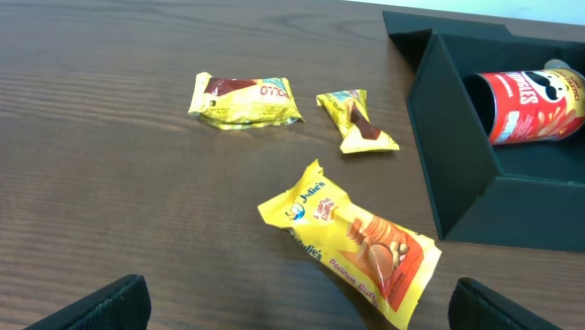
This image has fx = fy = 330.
1. In this image, is the yellow Apollo cake packet seen at (x=235, y=102) narrower than 8 centimeters?
yes
2. If I drew a straight line from the box seen at (x=522, y=195) to the can seen at (x=533, y=104), how long would it be? Report lengths in cm.
11.5 centimeters
3. Looking at this photo, what's the depth of the box seen at (x=522, y=195)? Report lengths in cm.
20.3 centimeters
4. Quick one: depth of the can seen at (x=533, y=104)? Report lengths in cm.
27.2 centimeters
